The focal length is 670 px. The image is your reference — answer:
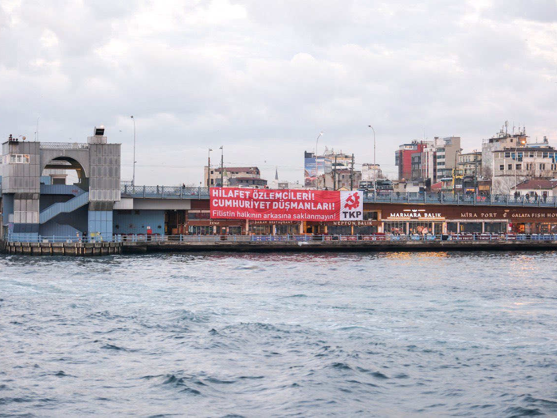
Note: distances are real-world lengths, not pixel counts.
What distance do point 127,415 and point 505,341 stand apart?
67.1ft

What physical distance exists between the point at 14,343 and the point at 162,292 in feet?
54.1

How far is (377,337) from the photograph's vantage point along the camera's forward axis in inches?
1439

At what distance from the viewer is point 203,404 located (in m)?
26.7

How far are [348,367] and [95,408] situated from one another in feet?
37.5

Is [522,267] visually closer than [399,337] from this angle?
No

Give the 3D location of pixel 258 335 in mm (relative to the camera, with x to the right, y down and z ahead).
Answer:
(-1103, 6953, 37103)

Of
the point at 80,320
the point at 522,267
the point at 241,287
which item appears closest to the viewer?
the point at 80,320

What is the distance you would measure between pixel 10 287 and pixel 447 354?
36.1 metres

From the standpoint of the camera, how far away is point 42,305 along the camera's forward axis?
152 feet

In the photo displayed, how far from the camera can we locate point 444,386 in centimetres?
2851

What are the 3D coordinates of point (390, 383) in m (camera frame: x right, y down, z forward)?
(4.85, 7.55, 29.09)

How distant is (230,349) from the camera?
1355 inches

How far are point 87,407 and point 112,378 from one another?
3.65 m

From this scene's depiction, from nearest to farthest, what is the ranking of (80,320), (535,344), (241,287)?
(535,344) < (80,320) < (241,287)

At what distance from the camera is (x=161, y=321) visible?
4109 centimetres

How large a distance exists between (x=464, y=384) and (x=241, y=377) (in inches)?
381

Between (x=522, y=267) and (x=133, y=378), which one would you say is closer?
(x=133, y=378)

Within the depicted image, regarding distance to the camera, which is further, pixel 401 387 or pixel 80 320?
pixel 80 320

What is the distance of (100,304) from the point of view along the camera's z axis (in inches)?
1836

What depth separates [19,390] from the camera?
28318 mm

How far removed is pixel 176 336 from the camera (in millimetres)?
37231

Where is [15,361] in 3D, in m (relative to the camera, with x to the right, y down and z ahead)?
(-12.60, 7.32, 32.41)
